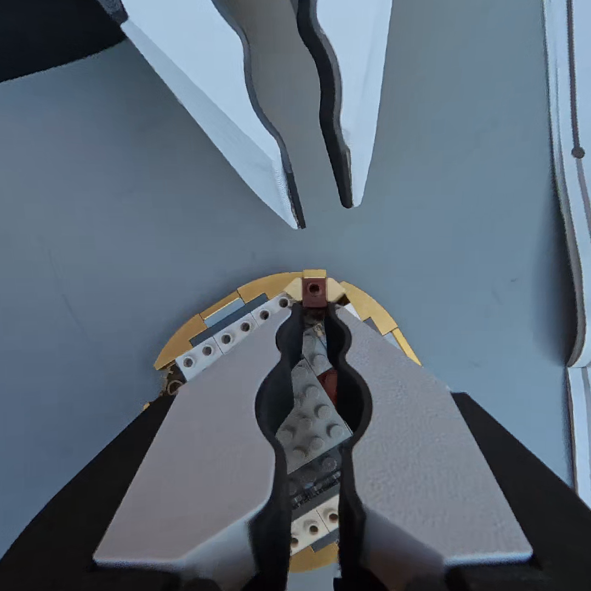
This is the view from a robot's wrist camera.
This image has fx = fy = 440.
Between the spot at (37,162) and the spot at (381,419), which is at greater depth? the spot at (37,162)
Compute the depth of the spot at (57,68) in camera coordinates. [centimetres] 20.5 centimetres
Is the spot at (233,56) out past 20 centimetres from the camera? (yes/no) no
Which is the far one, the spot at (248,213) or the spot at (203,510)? the spot at (248,213)
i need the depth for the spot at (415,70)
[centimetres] 18.6 centimetres
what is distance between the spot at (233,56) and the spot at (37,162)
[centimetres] 12.5 centimetres
